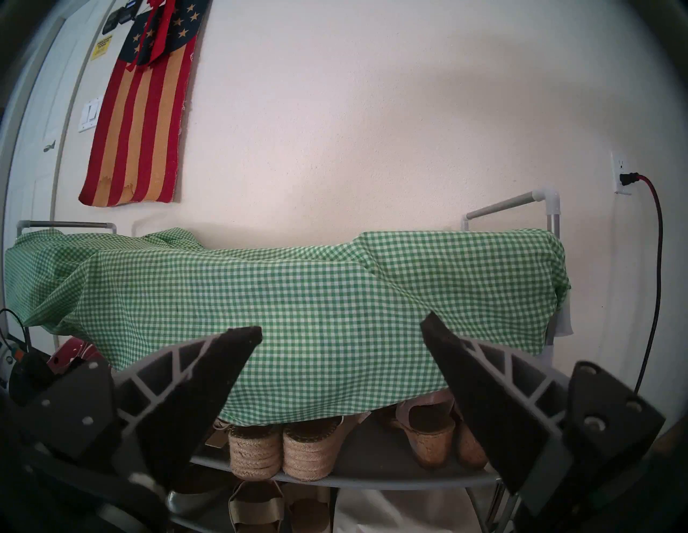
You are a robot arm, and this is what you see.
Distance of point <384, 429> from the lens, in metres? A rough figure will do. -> It's 0.37 metres away.
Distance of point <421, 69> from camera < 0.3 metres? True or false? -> False.
